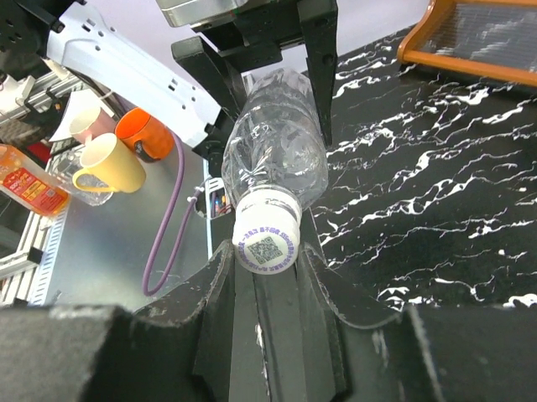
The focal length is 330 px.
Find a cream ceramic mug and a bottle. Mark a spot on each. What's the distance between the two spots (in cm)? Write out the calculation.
Cream ceramic mug: at (106, 159), depth ~ 57.7 cm
Bottle: at (274, 167), depth ~ 16.9 cm
Gap in the image plane ~ 29.9 cm
Depth gap = 57.7 - 16.9 = 40.8 cm
Total distance = sqrt(gap in the image plane**2 + depth gap**2) = sqrt(29.9**2 + 40.8**2) = 50.6 cm
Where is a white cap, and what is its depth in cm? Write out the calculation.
Position in the image: (269, 213)
Edge pixels: (261, 273), (273, 189)
Apparent size = sqrt((273 - 261)**2 + (273 - 189)**2) = 85 px
True size ~ 3.9 cm
Distance = focal length * true size / apparent size = 330 * 3.9 / 85 = 15.1 cm
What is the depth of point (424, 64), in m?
0.550
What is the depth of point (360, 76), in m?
0.612
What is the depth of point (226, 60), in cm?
24.5
